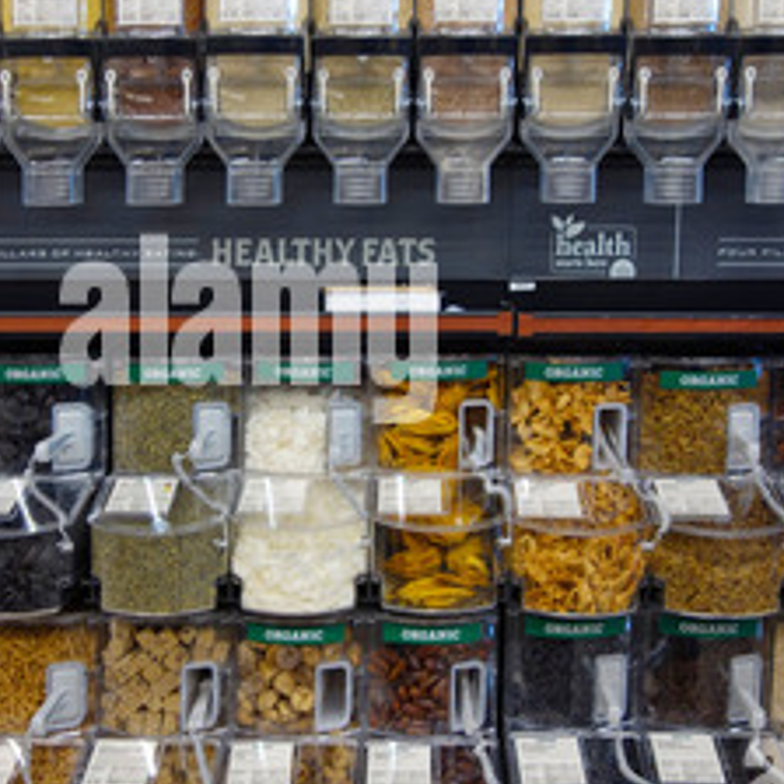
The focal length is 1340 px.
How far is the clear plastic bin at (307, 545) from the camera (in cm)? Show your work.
Edge pixels: (295, 474), (295, 617)
True size ≈ 21.9 cm
Size in pixels = 617 − 474 = 143 px
Distance = focal length × true size ÷ size in pixels = 1340 × 21.9 ÷ 143 = 205.2 cm
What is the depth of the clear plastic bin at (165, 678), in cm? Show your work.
Edge pixels: (100, 676), (229, 676)
True size ≈ 20.2 cm
Size in pixels = 229 − 100 = 129 px
Distance = focal length × true size ÷ size in pixels = 1340 × 20.2 ÷ 129 = 209.8 cm
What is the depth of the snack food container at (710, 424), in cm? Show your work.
Edge pixels: (639, 415), (764, 415)
True size ≈ 19.6 cm
Size in pixels = 764 − 639 = 125 px
Distance = focal length × true size ÷ size in pixels = 1340 × 19.6 ÷ 125 = 210.1 cm
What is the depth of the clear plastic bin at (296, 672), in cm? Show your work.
Edge pixels: (235, 681), (358, 681)
True size ≈ 19.1 cm
Size in pixels = 358 − 235 = 123 px
Distance = focal length × true size ÷ size in pixels = 1340 × 19.1 ÷ 123 = 208.1 cm
